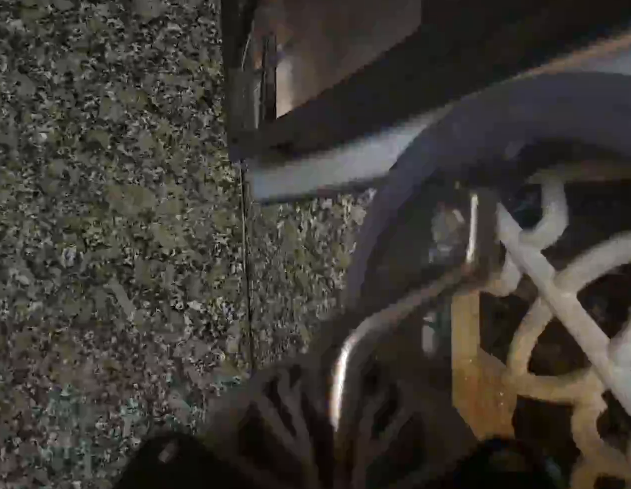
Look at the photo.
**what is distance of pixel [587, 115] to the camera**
8cm

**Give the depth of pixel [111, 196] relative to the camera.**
38cm

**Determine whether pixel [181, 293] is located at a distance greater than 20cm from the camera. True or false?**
true

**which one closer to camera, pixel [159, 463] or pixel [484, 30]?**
pixel [159, 463]

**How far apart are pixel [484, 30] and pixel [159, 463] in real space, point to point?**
13cm

